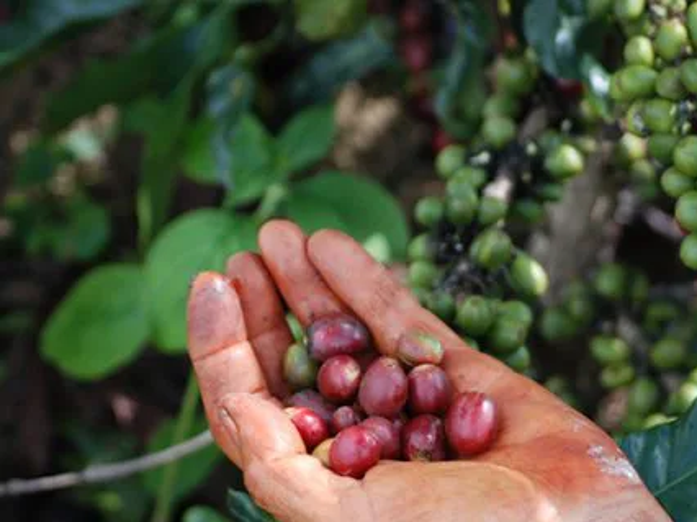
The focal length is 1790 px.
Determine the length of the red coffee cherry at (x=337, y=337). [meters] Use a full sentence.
End to end, the red coffee cherry at (x=337, y=337) spans about 0.016 meters.

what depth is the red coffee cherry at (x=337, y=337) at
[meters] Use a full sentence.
The red coffee cherry at (x=337, y=337) sits 0.457 meters from the camera.

